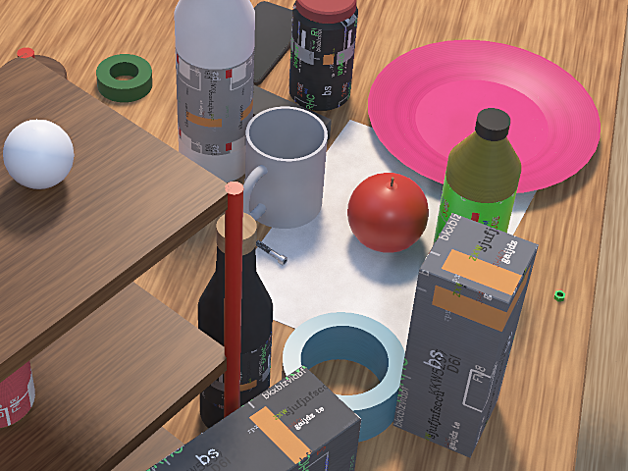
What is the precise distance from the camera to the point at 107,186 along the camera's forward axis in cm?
80.2

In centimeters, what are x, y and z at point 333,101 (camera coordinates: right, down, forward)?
(2.1, -14.5, 138.2)

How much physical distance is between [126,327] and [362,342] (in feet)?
0.880

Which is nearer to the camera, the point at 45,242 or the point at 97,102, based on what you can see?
the point at 45,242

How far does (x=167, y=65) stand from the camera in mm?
1437

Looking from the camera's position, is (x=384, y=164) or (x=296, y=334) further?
(x=384, y=164)

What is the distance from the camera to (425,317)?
99.8 centimetres

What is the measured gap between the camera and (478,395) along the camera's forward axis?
1.032 metres

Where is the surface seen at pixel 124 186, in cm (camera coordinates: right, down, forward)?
(-11.9, -3.1, 80.3)

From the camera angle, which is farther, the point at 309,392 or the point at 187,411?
the point at 187,411

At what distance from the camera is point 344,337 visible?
1.136 metres

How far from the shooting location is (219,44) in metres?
1.180

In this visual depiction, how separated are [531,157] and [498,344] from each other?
1.370 ft

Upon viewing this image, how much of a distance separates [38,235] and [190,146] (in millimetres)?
521

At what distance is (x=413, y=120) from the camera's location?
1385mm

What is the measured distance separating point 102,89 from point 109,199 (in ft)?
2.026

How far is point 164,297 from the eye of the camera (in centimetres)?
120.0

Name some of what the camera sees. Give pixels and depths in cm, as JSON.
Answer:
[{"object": "bottle", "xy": [482, 175], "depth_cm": 114.2}, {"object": "mug", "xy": [285, 181], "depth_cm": 122.2}]
